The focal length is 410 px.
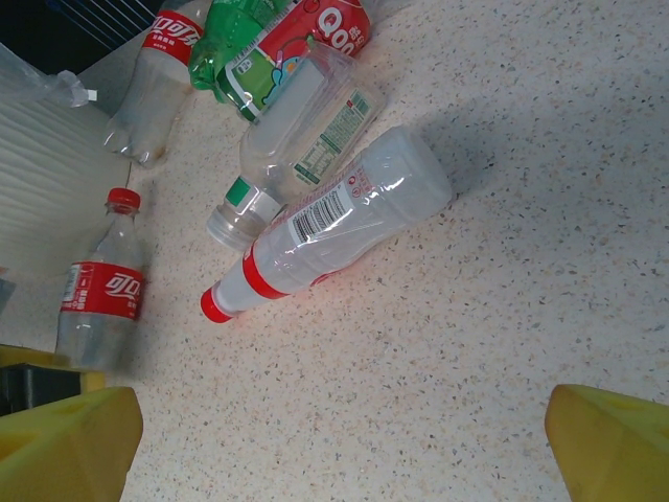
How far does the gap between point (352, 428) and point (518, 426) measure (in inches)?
3.87

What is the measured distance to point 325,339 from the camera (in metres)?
0.285

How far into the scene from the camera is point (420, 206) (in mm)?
226

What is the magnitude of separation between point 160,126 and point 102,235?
5.38 inches

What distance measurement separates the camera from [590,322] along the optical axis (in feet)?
0.679

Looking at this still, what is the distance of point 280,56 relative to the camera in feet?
1.021

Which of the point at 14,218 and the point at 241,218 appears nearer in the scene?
the point at 241,218

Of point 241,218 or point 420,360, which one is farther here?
point 241,218

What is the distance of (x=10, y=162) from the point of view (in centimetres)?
37.6

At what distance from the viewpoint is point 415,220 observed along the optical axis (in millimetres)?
235

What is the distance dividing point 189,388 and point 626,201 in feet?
1.094

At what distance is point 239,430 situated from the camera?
0.301 meters

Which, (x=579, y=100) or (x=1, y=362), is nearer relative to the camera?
(x=579, y=100)

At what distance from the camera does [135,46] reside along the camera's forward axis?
584mm

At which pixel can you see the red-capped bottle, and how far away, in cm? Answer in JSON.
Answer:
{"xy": [324, 225], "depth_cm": 24.4}

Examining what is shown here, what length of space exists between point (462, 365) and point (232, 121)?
0.320 m

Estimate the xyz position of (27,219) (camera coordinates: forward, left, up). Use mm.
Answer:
(405, 308, 36)

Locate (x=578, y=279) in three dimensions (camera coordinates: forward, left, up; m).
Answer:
(0.215, -0.128, -0.013)
